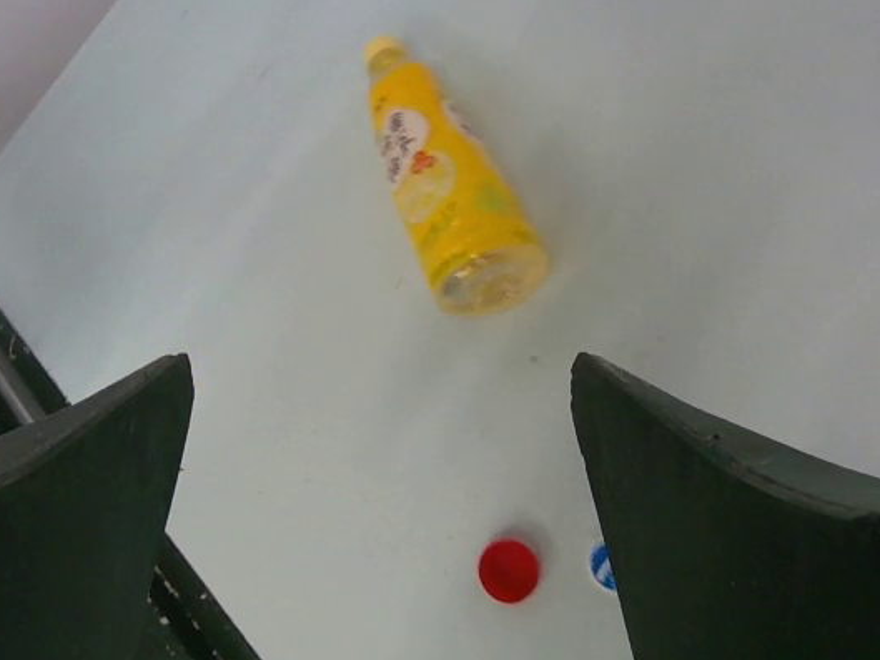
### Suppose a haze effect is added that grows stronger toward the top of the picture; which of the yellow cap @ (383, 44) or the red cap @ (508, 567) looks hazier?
The yellow cap.

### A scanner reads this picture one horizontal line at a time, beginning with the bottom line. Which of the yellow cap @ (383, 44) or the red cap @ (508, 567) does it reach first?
The red cap.

